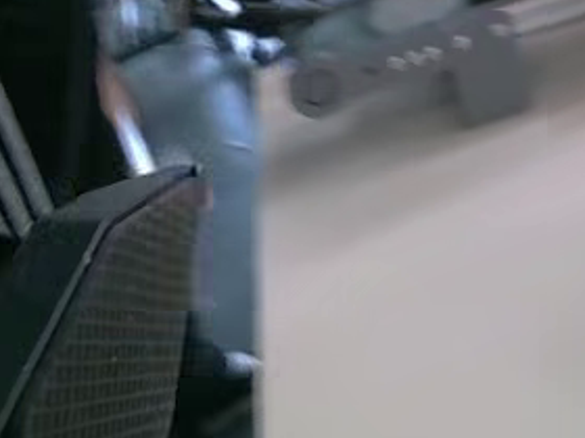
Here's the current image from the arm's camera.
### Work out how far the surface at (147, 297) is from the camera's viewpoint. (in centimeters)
It's 8.3 cm away.

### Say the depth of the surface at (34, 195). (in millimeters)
It's about 921 mm away.

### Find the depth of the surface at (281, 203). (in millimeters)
I'd estimate 504 mm.

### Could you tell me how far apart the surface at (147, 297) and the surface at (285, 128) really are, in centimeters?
That's roughly 51.6 cm.

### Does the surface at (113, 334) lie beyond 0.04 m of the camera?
yes

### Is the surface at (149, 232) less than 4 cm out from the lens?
no

